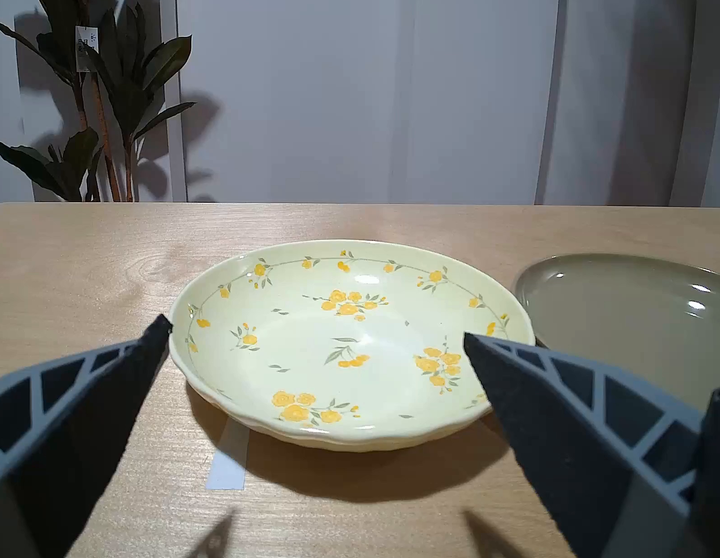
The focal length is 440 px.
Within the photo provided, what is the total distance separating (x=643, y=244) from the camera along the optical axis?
42.5cm

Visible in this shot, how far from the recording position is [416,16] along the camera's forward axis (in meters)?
1.278

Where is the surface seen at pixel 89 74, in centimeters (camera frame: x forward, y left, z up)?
(114.2, 80.6, 59.6)

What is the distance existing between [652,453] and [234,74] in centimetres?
163.2

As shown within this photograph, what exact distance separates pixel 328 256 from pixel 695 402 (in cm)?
23.1

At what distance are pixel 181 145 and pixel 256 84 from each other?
13.88 inches

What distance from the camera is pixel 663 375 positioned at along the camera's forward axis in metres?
0.242

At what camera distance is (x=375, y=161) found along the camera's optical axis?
64.38 inches

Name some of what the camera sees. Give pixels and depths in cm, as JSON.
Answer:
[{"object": "yellow plate", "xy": [346, 343], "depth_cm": 24.8}]

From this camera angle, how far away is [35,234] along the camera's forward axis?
38.1 cm

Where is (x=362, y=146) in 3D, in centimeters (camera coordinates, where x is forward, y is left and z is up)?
(160.5, -1.7, 49.1)

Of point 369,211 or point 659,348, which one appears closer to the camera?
point 659,348

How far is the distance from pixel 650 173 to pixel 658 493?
2208 mm

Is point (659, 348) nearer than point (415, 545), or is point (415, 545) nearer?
point (415, 545)

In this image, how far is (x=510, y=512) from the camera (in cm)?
16.7

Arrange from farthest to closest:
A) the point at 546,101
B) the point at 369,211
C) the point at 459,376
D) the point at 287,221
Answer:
1. the point at 546,101
2. the point at 369,211
3. the point at 287,221
4. the point at 459,376

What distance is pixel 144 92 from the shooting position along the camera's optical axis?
1.208 meters

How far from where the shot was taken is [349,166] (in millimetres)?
1632
